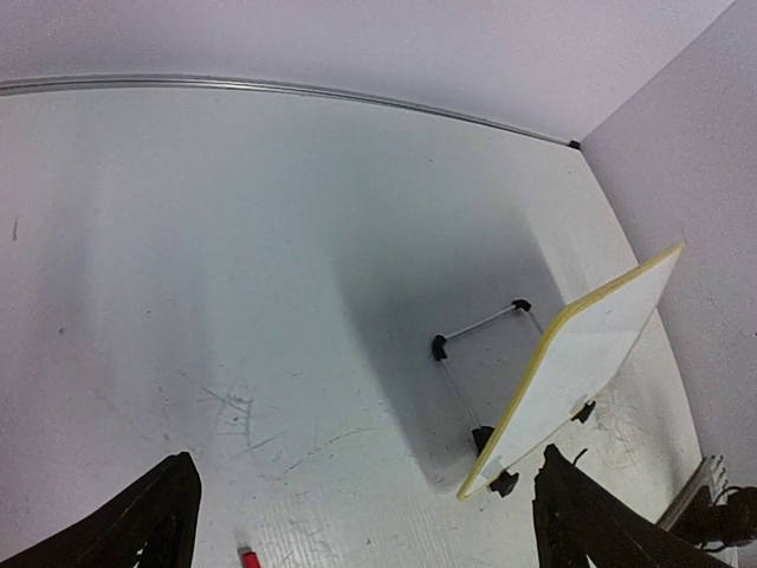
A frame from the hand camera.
left/right distance from the fingertips to the board at (587, 342)
The lateral offset of the board at (587, 342) from the gripper fingertips is 0.155 m right.
How much reach is still needed along the approach axis to get level with the board at (587, 342)?
Looking down the gripper's axis, the fingertips are behind the board at (587, 342) by 0.149 m.
